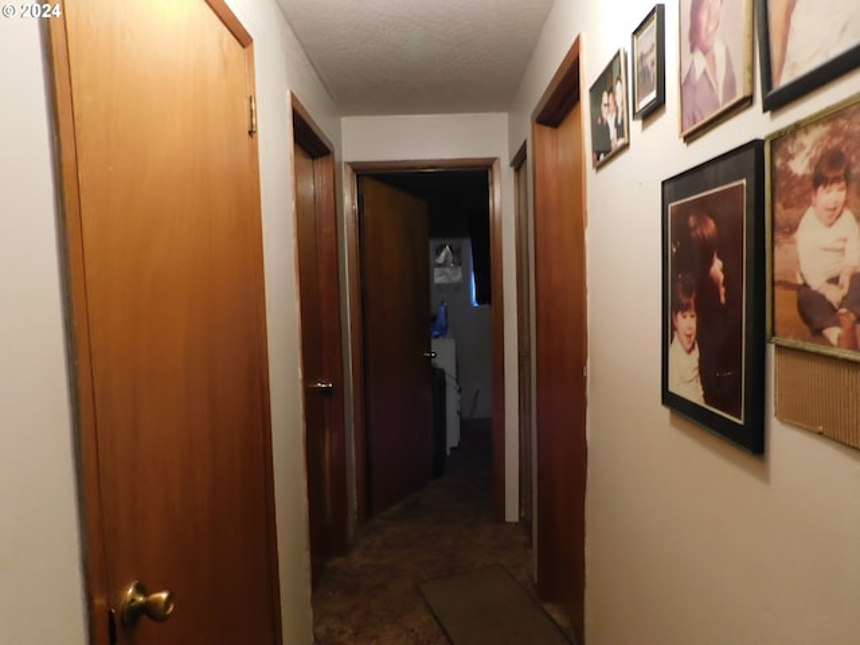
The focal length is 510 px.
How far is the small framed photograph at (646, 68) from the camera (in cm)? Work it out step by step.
Opposite edges: (649, 10), (651, 114)
Physical span: about 21.1 cm
Span in the image = sqrt((651 - 649)^2 + (114 - 10)^2) = 104 px
Distance = focal length * physical span / span in the image = 510 * 21.1 / 104 = 103.5 cm
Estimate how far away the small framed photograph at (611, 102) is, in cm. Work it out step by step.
Opposite edges: (624, 49), (596, 169)
Physical span: about 30.8 cm
Span in the image = sqrt((624 - 596)^2 + (169 - 49)^2) = 123 px
Distance = focal length * physical span / span in the image = 510 * 30.8 / 123 = 127.7 cm
